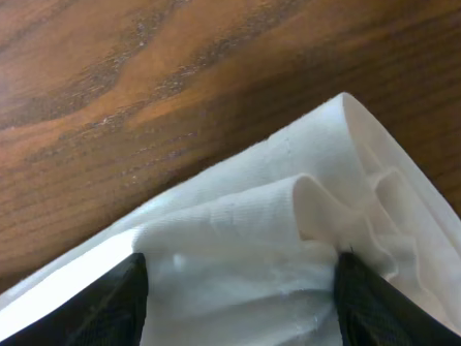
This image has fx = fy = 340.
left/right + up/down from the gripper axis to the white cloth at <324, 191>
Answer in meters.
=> right by 0.021 and up by 0.026
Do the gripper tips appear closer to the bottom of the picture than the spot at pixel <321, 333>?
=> no
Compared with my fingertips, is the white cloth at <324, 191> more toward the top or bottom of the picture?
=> top
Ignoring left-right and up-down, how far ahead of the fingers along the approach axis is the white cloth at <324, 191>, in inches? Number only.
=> 0.2
